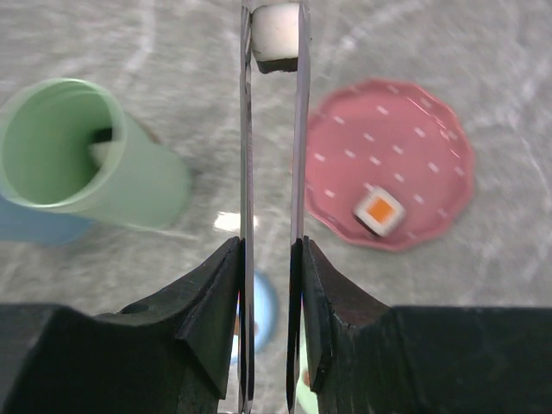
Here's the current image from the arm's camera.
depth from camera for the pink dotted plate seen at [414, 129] approx. 39.0 centimeters
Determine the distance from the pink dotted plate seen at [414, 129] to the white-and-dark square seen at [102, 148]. approx. 34.1 centimeters
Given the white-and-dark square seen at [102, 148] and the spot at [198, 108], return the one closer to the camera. the white-and-dark square seen at [102, 148]
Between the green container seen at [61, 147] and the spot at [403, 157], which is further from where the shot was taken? the spot at [403, 157]
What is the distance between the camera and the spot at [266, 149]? approx. 40.9 centimeters
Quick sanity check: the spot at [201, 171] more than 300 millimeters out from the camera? yes
